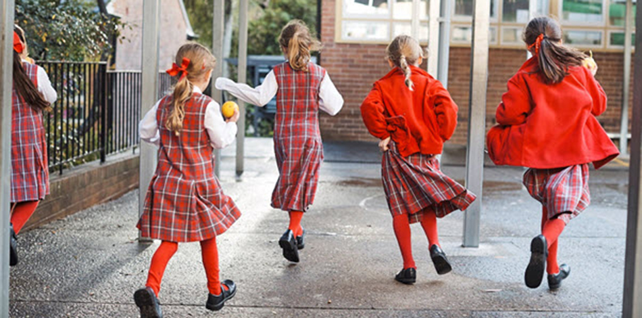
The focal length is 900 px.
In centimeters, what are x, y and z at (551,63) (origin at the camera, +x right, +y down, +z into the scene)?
(131, -54, 511)

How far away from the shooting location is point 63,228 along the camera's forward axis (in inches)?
287

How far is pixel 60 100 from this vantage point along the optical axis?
8.16 metres

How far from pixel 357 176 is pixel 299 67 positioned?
566 centimetres

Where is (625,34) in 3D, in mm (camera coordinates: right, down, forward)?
(5128, -2089, 15133)

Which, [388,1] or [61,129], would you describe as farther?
[388,1]

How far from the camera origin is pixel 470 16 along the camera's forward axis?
16594 mm

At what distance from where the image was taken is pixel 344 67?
1673cm

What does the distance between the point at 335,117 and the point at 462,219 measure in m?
8.87

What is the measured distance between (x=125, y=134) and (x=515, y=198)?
448 cm

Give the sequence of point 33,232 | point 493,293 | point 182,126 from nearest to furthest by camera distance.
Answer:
point 182,126 < point 493,293 < point 33,232

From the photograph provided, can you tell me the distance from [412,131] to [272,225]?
101 inches

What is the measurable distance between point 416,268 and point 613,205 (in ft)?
14.6

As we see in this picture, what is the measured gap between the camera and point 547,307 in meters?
5.00

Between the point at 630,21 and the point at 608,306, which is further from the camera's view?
the point at 630,21

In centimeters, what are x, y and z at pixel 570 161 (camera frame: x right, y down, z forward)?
(142, 1, 513)

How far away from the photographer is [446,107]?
5348mm

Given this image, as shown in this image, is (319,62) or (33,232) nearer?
(33,232)

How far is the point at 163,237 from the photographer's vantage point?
4.46 meters

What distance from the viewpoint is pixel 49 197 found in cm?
751

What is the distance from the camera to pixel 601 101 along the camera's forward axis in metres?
5.24

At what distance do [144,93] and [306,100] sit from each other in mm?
1205

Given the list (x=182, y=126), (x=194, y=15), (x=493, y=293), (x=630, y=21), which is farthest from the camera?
(x=194, y=15)
